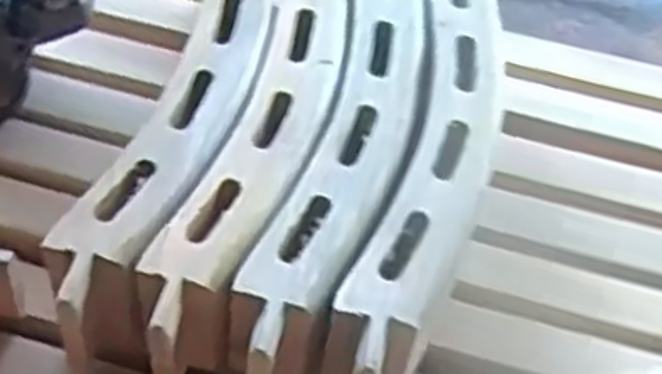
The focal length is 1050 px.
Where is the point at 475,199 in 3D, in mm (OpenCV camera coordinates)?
(78, 7, 570)

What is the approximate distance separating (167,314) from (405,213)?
5.31 inches

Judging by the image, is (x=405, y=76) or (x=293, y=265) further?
(x=405, y=76)

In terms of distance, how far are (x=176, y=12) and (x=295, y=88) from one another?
148 mm

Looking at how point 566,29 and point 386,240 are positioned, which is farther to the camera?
point 566,29

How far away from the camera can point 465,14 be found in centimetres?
64.5

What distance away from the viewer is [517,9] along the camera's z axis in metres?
2.21

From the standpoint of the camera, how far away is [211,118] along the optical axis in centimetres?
57.8

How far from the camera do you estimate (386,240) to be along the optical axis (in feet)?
1.78

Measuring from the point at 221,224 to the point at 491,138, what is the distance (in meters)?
0.16

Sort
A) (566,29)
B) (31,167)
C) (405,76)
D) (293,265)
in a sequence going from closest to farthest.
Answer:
(293,265), (405,76), (31,167), (566,29)

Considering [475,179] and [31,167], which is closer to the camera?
[475,179]

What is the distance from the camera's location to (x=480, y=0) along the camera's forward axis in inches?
25.69

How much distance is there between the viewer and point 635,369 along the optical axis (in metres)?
0.55

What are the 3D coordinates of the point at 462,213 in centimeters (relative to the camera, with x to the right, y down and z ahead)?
(6.9, 1.4, 56.0)

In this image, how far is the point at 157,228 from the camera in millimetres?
533

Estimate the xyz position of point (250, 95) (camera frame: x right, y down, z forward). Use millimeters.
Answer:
(-46, -52, 590)

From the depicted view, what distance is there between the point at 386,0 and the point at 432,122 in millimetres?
97

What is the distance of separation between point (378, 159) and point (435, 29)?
108 mm

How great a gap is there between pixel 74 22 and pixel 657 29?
1.75 meters

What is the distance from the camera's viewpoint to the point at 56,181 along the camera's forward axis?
0.69 m

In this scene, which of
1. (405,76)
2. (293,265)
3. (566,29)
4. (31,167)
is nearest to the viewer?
(293,265)

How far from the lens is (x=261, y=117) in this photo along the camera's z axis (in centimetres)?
58.2
